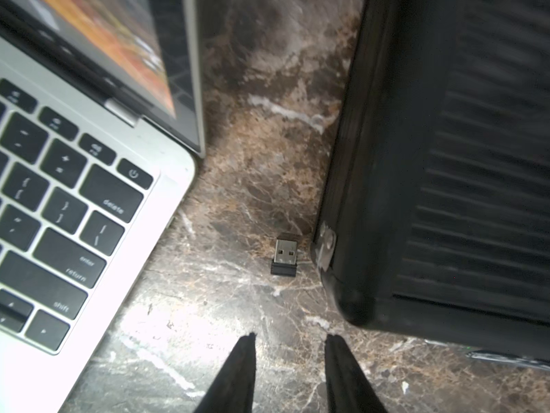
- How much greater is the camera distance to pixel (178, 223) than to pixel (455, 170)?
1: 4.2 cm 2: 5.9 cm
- 2
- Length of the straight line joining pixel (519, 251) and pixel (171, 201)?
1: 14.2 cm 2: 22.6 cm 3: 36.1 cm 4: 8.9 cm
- 1
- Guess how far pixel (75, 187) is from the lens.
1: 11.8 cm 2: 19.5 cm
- 1
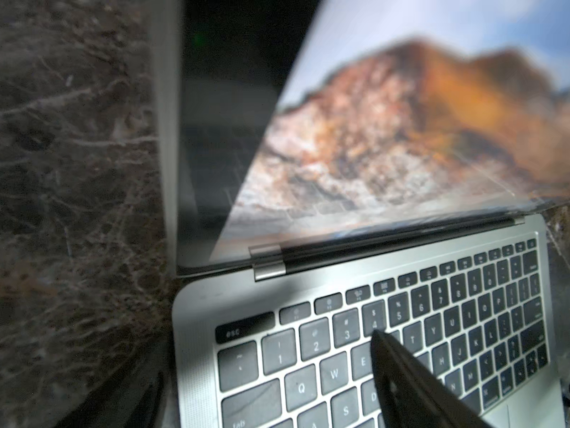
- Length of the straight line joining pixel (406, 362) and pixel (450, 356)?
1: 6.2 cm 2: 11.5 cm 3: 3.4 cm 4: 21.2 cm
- 2
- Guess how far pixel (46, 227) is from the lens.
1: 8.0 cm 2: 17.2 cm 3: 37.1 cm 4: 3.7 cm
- 1
